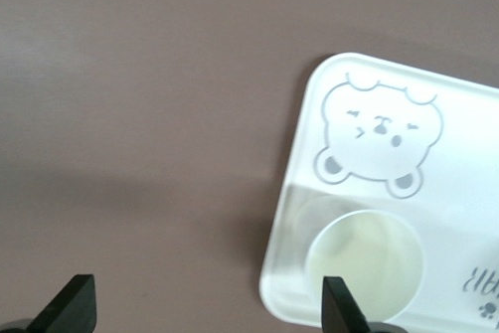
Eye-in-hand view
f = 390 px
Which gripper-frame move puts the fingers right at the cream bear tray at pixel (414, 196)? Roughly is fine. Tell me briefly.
16 centimetres to the right, 1 centimetre up and 16 centimetres forward in the hand's frame.
